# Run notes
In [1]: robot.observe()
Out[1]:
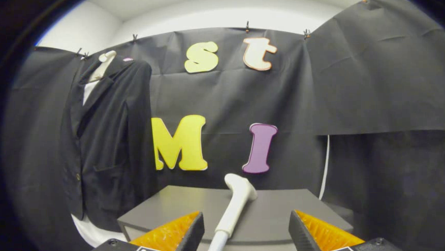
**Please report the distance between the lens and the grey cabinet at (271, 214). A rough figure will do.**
36 centimetres

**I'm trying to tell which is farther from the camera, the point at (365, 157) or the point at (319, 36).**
the point at (319, 36)

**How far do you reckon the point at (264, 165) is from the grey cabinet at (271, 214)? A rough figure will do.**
50 centimetres

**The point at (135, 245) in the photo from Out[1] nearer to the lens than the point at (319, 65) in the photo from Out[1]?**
yes

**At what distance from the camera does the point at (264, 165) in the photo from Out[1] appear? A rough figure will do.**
85 centimetres

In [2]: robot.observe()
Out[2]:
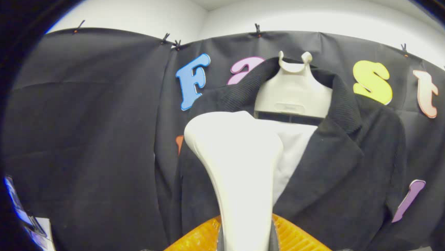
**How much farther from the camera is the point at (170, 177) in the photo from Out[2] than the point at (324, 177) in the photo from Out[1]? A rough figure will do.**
15 centimetres

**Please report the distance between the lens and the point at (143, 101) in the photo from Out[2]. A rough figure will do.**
90 centimetres

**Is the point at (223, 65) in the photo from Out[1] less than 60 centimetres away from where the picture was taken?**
no

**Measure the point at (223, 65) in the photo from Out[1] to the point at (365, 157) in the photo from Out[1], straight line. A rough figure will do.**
89 centimetres

